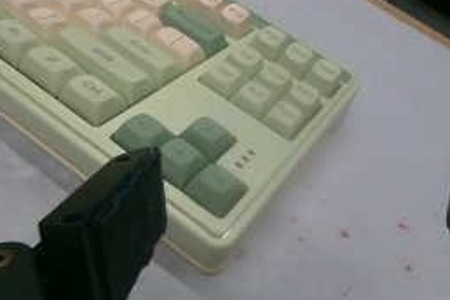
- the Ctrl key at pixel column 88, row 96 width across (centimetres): 2.3
